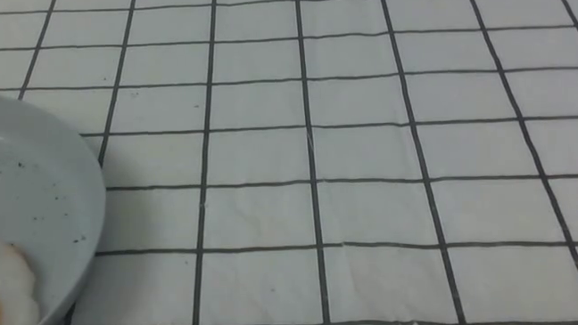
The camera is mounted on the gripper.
Depth check: which is nearer the camera, the spot at pixel x=505, y=295 or the grey plate located at x=12, y=155? The spot at pixel x=505, y=295.
At what distance from the camera does the spot at pixel x=457, y=123 appear? 38.6 cm.
Which one is deeper in the image, the spot at pixel x=346, y=84 or the spot at pixel x=244, y=209? The spot at pixel x=346, y=84.
Along the viewing direction, how far away is the spot at pixel x=291, y=221? 33.5 cm.
Give the 3D distance separating the grey plate located at x=12, y=155 and the spot at pixel x=349, y=297. 17.2 cm.
i need the depth for the spot at pixel x=349, y=297 30.3 cm.
Along the viewing direction, how far away is the spot at pixel x=47, y=207? 33.8 cm.
